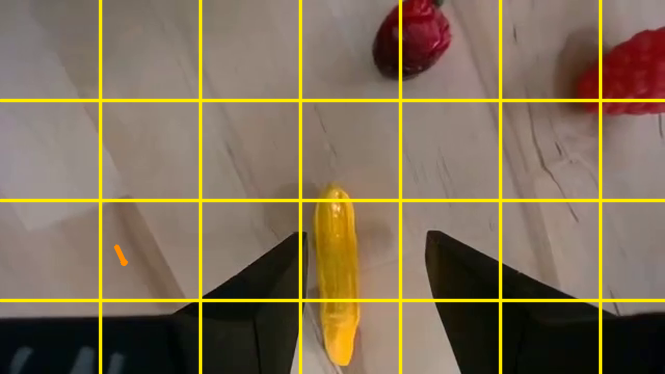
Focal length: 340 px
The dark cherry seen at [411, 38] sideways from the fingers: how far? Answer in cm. Right by 0.9 centimeters.
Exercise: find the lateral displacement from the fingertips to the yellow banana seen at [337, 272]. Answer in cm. Left by 1.1 centimeters.
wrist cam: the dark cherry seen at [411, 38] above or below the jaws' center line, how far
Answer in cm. Up by 6.2 centimeters.
